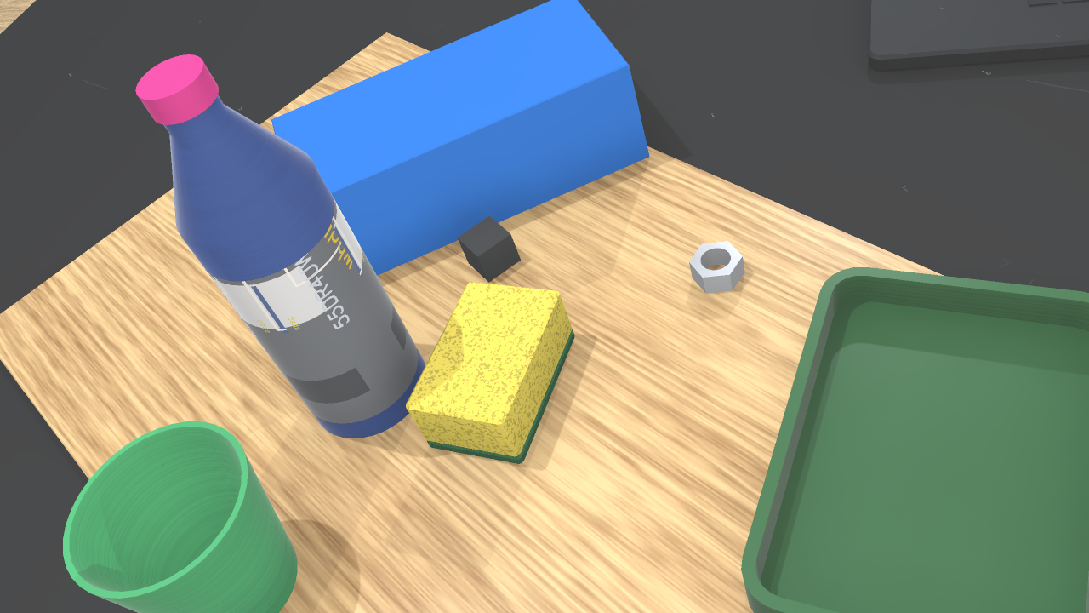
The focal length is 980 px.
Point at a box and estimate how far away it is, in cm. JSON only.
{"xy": [473, 131], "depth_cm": 57.6}
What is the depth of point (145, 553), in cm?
48.1
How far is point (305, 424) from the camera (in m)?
0.558
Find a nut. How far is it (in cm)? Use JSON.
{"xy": [713, 258], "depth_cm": 55.4}
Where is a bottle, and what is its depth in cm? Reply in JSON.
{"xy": [282, 255], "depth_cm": 44.0}
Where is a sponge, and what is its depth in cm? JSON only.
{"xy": [493, 371], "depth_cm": 49.6}
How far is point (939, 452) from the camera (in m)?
0.446
